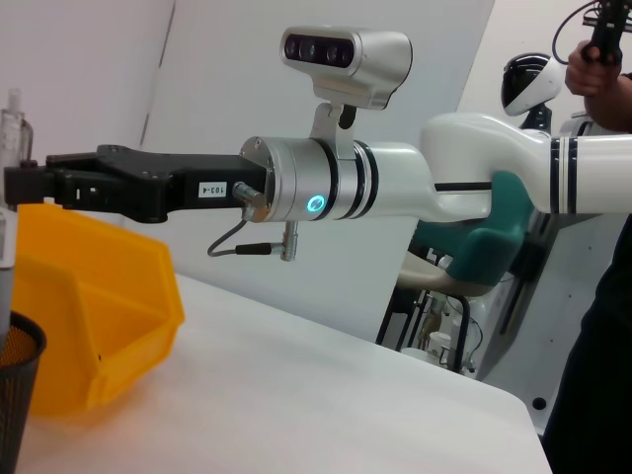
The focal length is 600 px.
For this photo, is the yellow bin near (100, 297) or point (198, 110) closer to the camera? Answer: the yellow bin near (100, 297)
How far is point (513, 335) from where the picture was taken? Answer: 2.0 metres
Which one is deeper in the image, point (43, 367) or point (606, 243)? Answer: point (606, 243)
